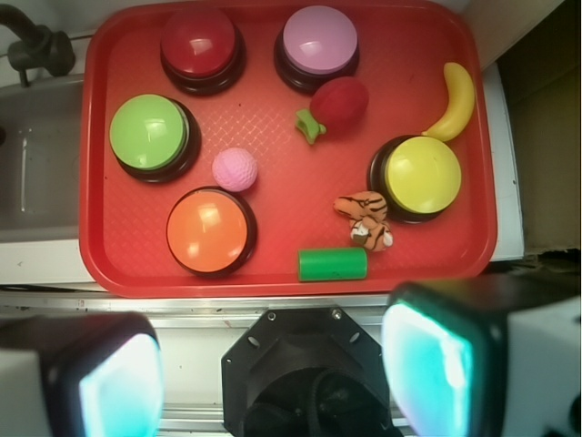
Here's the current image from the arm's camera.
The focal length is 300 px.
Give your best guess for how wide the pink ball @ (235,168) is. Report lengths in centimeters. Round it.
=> 4
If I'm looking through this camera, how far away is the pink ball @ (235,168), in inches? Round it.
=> 10
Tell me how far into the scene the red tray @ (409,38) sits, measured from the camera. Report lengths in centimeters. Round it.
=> 31
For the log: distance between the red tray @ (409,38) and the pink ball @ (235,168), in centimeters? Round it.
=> 24
